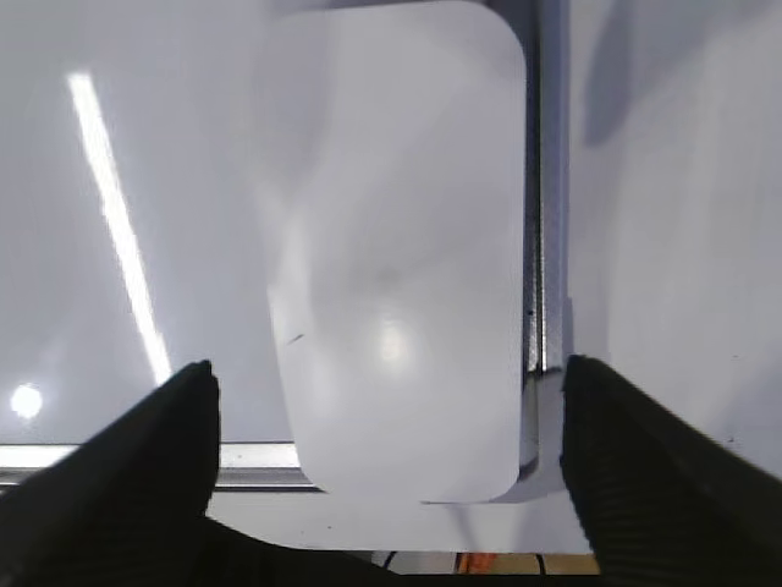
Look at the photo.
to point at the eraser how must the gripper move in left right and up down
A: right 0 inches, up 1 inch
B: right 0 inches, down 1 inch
A
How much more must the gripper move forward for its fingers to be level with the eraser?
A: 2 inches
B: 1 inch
B
